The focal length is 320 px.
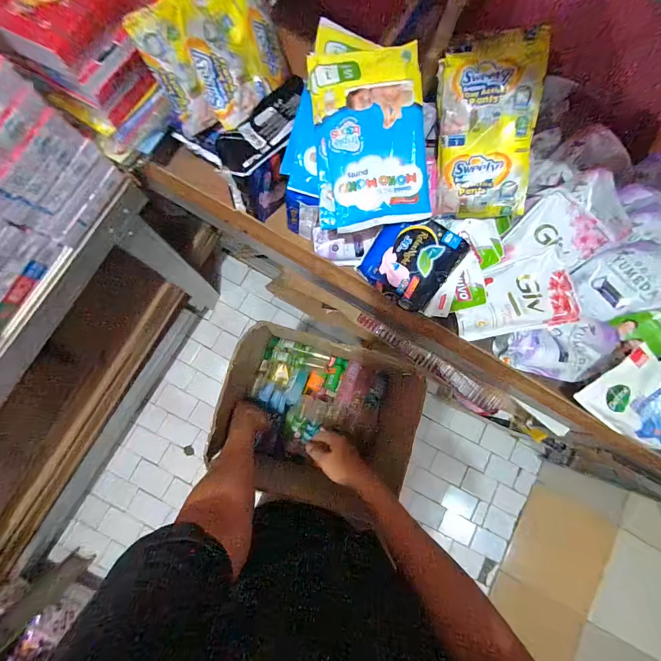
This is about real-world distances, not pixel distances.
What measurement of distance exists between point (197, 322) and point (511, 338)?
3.676 ft

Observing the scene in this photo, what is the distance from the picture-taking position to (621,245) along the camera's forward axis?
1.715ft

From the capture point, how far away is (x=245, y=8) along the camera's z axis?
1.469 ft

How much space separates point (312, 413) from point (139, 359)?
2.265 ft

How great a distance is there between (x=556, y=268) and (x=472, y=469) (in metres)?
1.073

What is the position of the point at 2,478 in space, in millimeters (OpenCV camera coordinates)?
(-889, 401, 867)

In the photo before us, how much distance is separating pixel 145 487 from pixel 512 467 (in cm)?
149.2

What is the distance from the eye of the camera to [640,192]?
0.483 metres

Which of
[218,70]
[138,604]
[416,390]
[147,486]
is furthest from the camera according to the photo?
[147,486]

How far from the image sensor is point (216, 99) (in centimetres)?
45.5

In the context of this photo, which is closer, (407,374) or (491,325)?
(491,325)

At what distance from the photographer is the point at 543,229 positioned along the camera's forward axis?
540 mm

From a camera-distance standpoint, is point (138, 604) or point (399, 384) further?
point (399, 384)

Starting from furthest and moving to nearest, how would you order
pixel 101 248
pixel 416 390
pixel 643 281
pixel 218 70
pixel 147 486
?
pixel 147 486, pixel 416 390, pixel 101 248, pixel 643 281, pixel 218 70

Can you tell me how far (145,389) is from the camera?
1.197 meters

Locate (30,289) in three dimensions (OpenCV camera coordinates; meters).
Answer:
(-0.505, -0.069, 0.538)

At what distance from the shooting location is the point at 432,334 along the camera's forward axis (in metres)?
0.722

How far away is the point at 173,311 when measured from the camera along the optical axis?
111.7 centimetres

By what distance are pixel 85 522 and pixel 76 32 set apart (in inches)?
57.15

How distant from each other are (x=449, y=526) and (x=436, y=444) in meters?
0.332

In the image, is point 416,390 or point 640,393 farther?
point 416,390

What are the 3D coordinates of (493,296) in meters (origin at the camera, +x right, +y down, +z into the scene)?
(0.279, -0.058, 0.548)

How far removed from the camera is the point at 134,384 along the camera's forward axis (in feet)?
3.758
